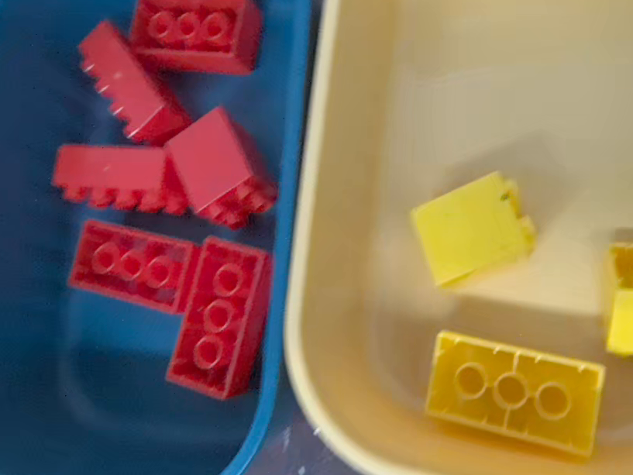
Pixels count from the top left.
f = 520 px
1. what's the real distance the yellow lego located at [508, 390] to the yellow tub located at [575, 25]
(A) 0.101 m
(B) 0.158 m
B
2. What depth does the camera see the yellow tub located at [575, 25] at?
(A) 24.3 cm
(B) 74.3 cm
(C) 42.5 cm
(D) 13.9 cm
A
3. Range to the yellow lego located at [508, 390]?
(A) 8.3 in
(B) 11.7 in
A
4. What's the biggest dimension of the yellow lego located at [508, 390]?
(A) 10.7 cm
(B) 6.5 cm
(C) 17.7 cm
B
